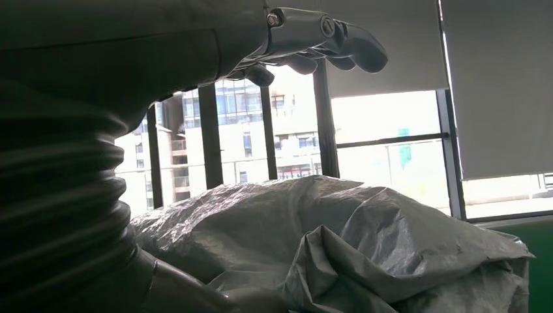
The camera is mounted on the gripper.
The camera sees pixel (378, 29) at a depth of 7 feet.
